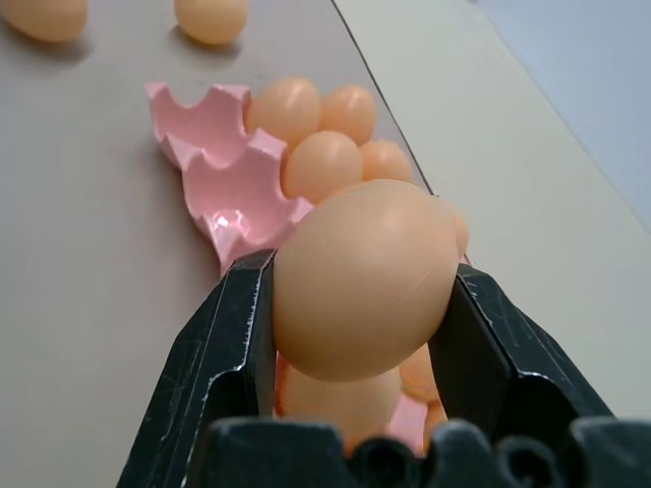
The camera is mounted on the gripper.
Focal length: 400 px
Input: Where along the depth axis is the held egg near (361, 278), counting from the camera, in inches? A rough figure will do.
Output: 3 in.
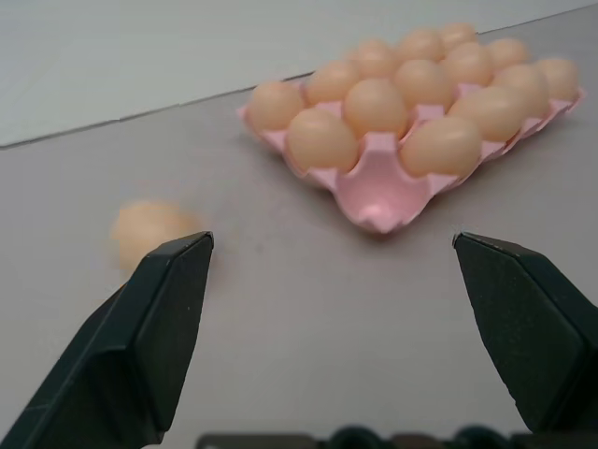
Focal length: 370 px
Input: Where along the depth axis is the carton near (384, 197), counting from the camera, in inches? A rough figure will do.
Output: 8 in.
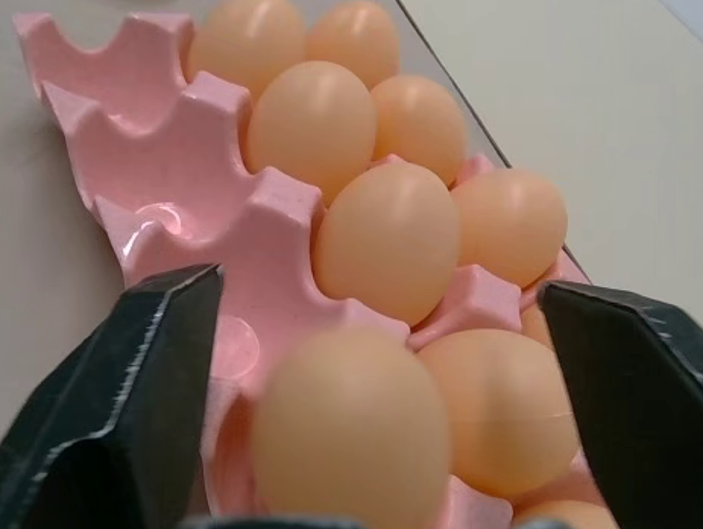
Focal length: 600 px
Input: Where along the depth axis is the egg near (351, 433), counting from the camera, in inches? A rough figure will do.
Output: 4 in.
